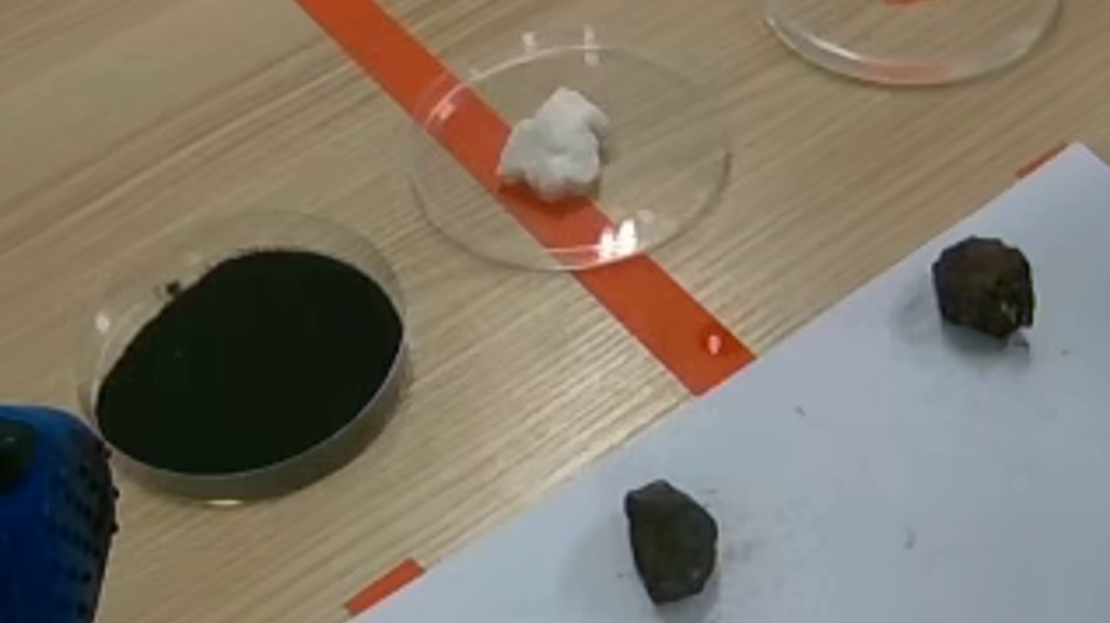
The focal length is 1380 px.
how wide would u say the dark rock at <674, 530> is -> about 20 mm
Looking at this photo, what's the depth of the dark rock at <674, 530>? -> about 309 mm
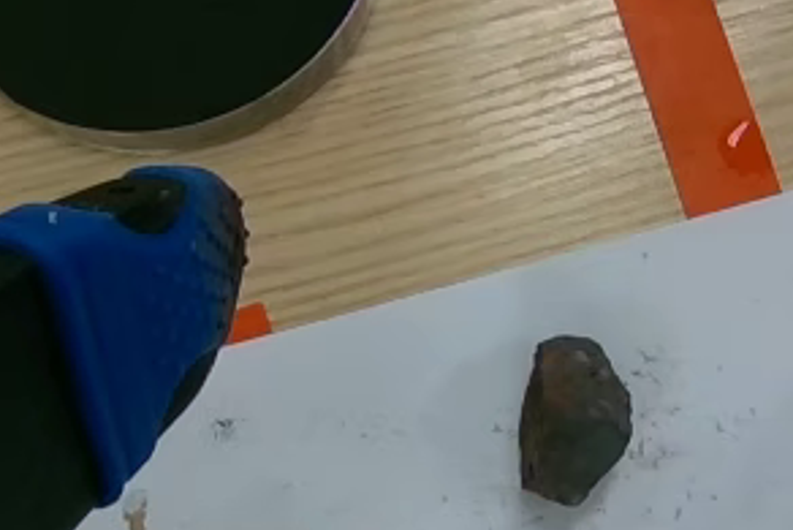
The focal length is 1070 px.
Looking at this photo, what's the depth of the dark rock at <577, 419>? -> about 180 mm
